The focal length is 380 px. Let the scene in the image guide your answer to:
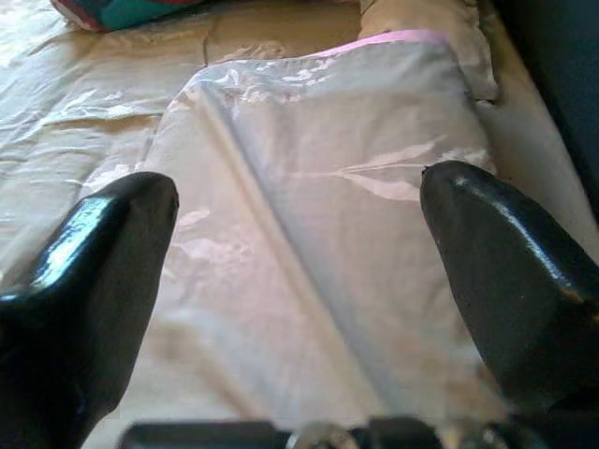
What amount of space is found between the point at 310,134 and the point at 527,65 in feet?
1.279

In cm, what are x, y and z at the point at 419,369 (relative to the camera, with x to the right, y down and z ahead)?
(7.0, 8.5, 21.8)

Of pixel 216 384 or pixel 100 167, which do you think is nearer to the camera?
pixel 216 384

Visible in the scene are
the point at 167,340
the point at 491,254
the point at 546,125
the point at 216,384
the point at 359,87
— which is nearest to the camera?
the point at 491,254

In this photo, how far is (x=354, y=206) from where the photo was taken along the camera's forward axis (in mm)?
304

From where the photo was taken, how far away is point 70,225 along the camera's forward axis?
0.066 m

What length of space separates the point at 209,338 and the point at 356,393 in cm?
10.8

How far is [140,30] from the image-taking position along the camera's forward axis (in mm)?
797

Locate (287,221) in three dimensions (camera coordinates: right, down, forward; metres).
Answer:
(-0.009, 0.000, 0.309)

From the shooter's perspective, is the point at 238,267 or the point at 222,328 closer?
the point at 222,328

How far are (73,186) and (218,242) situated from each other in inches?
14.98

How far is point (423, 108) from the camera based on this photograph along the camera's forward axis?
346mm

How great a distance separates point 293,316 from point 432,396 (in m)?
0.098

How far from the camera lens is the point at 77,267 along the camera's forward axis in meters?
0.059

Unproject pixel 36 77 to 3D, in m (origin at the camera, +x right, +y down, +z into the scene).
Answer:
(-0.537, -0.295, 0.763)

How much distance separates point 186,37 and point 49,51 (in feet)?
1.051

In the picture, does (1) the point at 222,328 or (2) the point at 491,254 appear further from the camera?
(1) the point at 222,328

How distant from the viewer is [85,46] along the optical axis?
2.631 ft

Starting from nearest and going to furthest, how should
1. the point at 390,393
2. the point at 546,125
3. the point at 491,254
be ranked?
the point at 491,254 → the point at 390,393 → the point at 546,125

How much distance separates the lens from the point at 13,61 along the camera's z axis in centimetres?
81.4

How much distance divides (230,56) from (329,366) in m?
0.623

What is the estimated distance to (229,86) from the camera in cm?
45.7

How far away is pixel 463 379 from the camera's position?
212mm
